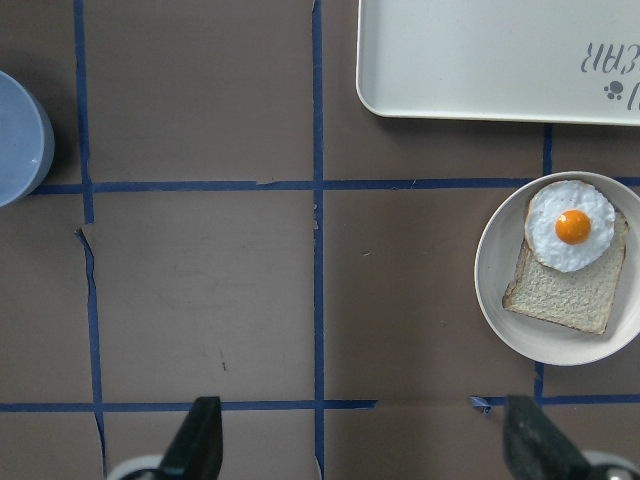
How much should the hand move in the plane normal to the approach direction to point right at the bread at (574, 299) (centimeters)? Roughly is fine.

24 cm right / 4 cm down

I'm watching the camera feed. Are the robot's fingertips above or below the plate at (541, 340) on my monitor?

below

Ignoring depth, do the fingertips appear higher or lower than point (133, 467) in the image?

higher

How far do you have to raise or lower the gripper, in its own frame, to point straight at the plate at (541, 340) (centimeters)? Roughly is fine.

8 cm down

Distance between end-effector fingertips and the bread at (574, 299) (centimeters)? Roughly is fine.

40 cm

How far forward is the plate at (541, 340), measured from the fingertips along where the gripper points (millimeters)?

321 mm

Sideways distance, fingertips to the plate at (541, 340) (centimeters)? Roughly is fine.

21 cm right

